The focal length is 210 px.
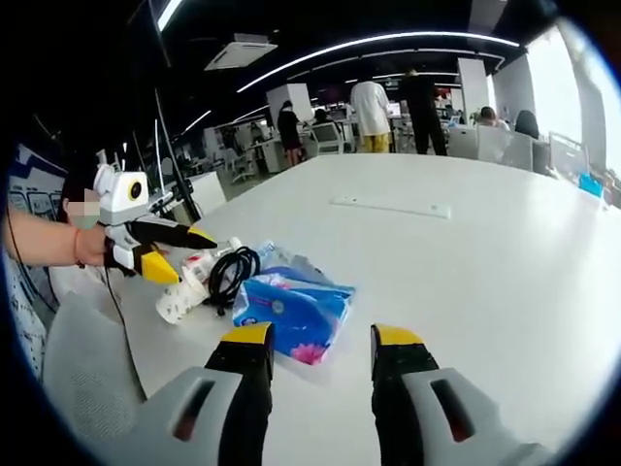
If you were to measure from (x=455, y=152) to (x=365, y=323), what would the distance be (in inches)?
115.72

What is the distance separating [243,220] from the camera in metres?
0.557

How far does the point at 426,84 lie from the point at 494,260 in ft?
8.443

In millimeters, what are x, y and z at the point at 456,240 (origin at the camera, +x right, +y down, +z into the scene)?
(243, 7, 305)

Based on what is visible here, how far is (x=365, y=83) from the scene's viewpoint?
6.179 feet

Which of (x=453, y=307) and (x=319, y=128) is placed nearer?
(x=453, y=307)

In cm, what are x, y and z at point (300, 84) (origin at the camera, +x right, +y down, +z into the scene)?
(-51.6, -410.9, 445.1)

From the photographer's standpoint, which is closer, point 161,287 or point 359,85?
point 161,287

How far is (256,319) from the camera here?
226mm

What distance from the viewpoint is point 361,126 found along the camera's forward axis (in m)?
2.248

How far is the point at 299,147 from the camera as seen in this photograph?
353.4cm

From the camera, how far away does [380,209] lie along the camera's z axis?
0.449 m

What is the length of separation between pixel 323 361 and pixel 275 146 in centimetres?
444.5

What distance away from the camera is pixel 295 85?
172.96 inches

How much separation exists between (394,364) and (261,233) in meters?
0.437

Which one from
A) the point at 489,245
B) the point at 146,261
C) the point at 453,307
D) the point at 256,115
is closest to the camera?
the point at 146,261

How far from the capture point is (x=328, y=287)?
25.6 centimetres

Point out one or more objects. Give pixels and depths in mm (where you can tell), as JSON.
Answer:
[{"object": "long flat strip", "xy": [390, 207], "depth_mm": 449}, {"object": "white table", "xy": [506, 271]}, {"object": "small water bottle", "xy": [205, 264]}, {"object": "paper cup", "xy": [180, 298], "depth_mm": 246}]
